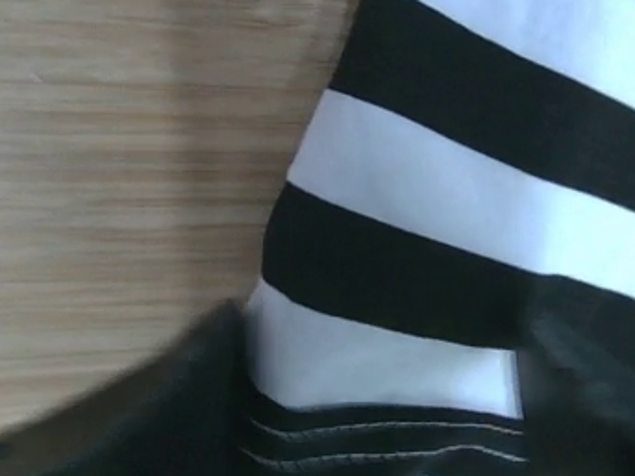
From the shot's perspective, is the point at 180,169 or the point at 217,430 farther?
the point at 180,169

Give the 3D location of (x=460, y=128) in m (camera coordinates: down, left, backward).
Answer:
(-0.020, -0.027, -0.134)

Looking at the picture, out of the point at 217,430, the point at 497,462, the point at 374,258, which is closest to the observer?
the point at 217,430

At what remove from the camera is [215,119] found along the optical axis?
0.14m

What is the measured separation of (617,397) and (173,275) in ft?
0.31

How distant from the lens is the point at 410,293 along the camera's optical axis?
0.14 metres

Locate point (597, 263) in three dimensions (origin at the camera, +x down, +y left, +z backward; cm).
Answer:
(0.5, -5.9, -14.7)

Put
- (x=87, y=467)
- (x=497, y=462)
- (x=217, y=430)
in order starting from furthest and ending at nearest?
(x=497, y=462)
(x=217, y=430)
(x=87, y=467)

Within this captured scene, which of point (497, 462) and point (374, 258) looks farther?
point (497, 462)

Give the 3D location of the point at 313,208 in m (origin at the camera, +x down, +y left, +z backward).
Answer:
(-0.006, 0.000, -0.136)

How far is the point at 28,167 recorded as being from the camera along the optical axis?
0.14 m

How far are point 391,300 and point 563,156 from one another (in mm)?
44

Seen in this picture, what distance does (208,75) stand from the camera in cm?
13.9

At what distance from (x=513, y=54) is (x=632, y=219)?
45 mm

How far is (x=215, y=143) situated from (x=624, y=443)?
0.313 feet

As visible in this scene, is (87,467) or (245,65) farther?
(245,65)

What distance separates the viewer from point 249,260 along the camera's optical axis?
0.15m

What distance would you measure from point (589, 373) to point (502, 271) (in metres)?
0.04

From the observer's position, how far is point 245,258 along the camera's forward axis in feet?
0.51

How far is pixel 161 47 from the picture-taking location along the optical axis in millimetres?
136

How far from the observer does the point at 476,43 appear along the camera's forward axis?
0.13 metres

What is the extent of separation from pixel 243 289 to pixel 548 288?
0.210ft

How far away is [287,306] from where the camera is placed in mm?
140
